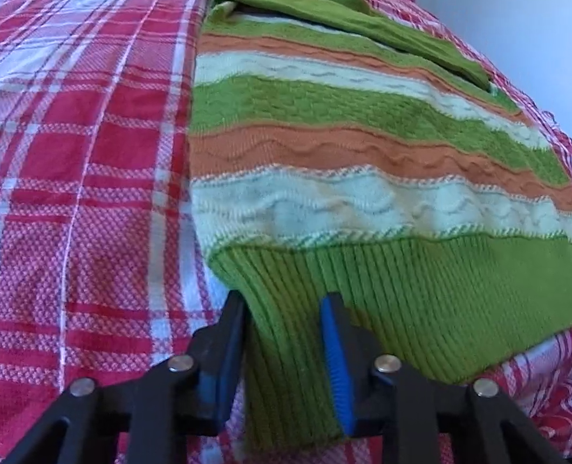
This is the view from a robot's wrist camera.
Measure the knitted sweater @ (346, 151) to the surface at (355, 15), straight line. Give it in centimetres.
25.4

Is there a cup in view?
No, there is no cup in view.

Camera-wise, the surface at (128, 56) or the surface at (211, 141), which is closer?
surface at (211, 141)

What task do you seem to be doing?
I seem to be handling a piece of knitwear, perhaps to fold or straighten it.

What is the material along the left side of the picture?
It is a red and white checked cloth.

